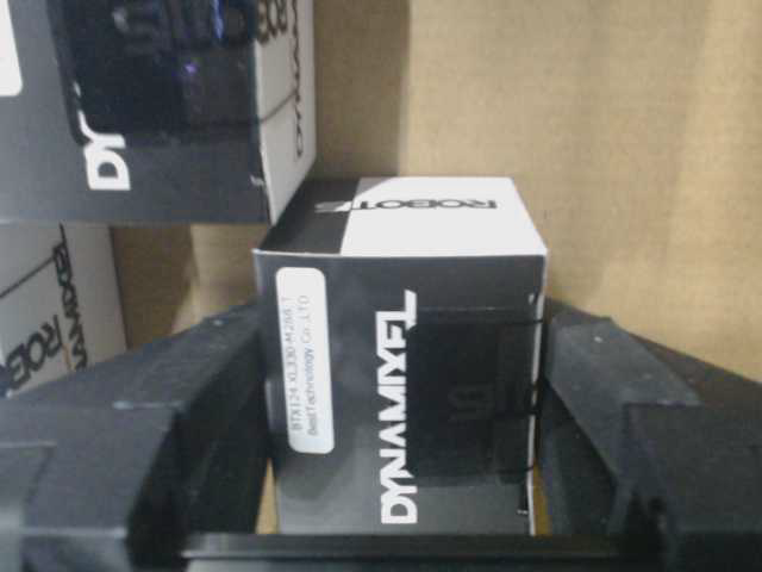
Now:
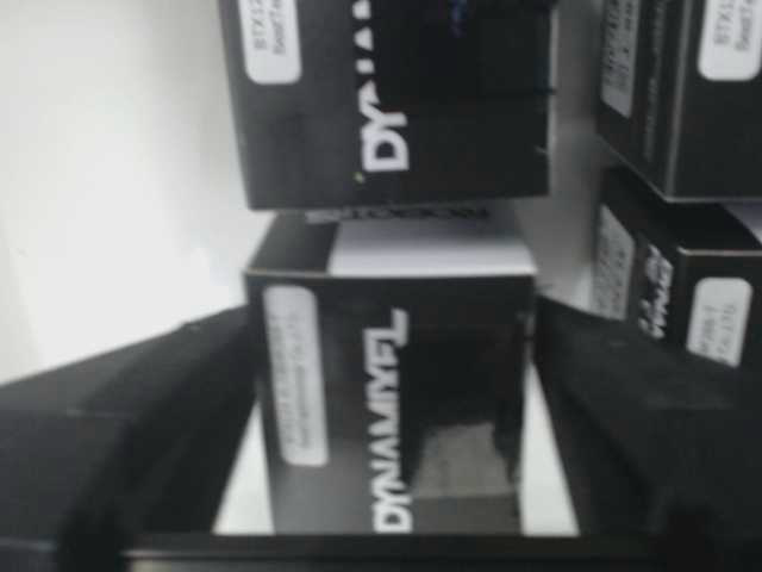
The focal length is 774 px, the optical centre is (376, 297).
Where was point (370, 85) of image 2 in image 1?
out of view
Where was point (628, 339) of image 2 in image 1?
on the gripper
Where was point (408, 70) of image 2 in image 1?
out of view
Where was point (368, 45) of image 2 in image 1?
out of view
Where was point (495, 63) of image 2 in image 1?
out of view
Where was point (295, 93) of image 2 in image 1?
out of view
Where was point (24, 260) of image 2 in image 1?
out of view
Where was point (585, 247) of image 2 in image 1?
out of view
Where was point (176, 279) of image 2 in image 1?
out of view
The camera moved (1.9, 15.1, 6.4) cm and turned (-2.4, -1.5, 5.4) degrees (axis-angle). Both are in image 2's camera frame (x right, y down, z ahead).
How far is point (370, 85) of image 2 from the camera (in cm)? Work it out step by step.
Same point in image 1: out of view, so can't triangulate
Depth ≈ 11.0 cm
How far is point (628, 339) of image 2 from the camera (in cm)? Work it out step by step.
Same point in image 1: it moves with the camera, so can't triangulate
Depth ≈ 11.9 cm
